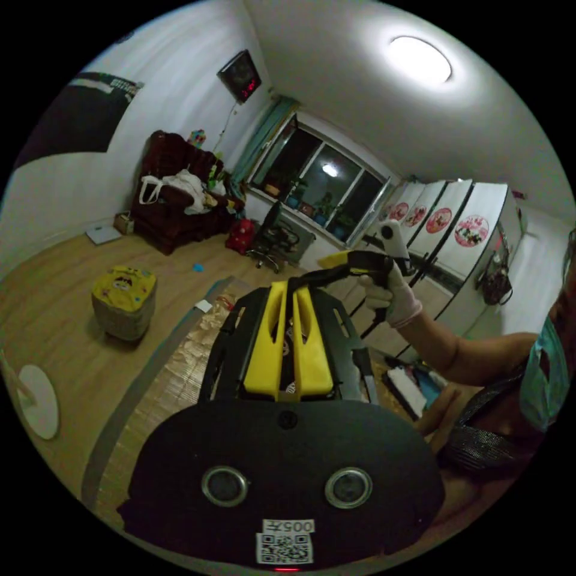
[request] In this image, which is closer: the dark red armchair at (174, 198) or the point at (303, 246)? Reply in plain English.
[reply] It looks like the dark red armchair at (174, 198) is nearer.
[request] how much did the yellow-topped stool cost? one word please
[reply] unknown
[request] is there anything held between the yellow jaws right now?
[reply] no, the yellow jaws don't seem to be holding anything.
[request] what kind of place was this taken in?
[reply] it's a room in a home with a wood-look floor, a window and a row of wardrobe doors.
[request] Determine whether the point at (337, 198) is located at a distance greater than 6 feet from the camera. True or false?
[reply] true
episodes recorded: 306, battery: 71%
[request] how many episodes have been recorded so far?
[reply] 306 episodes have been recorded so far.
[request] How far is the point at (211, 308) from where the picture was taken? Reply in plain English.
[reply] The point at (211, 308) sits about 2.1 feet away.
